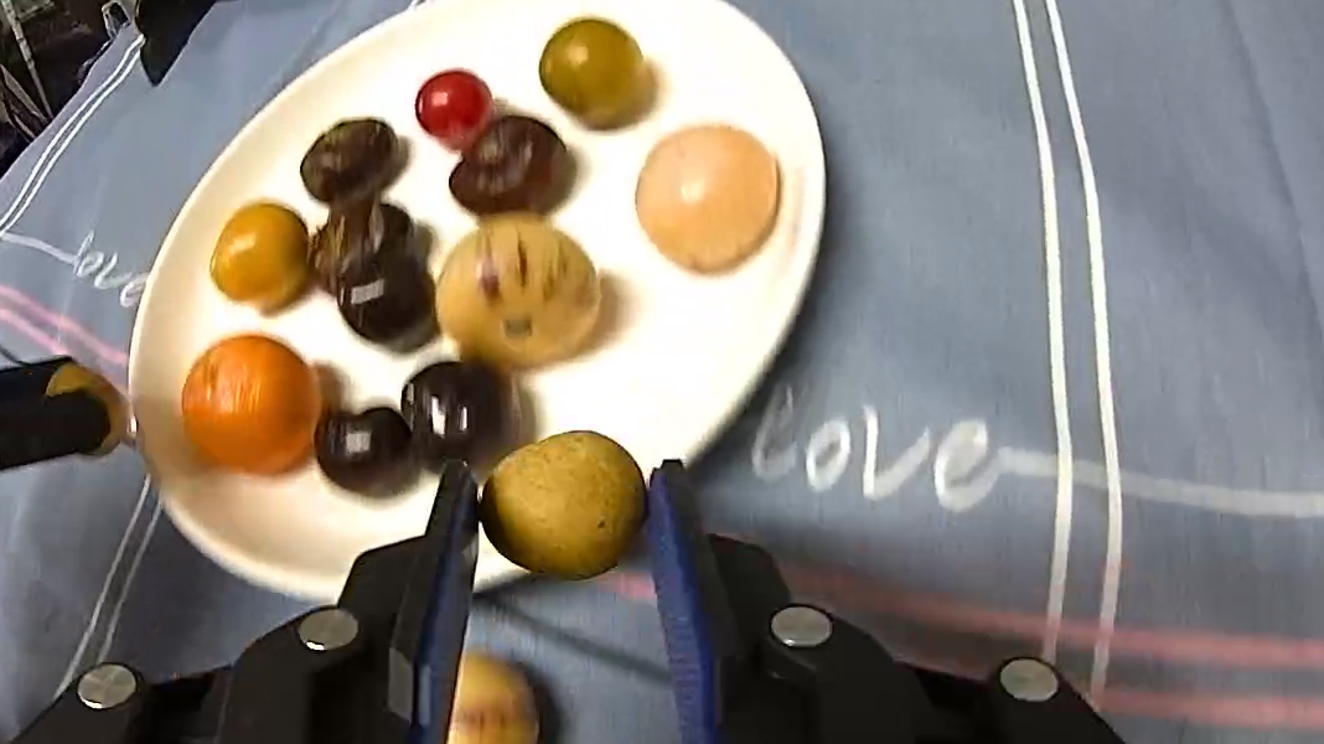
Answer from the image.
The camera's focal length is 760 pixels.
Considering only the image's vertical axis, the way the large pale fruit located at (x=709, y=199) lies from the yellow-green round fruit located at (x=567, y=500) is up.
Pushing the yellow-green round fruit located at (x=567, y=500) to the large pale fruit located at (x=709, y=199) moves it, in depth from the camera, farther
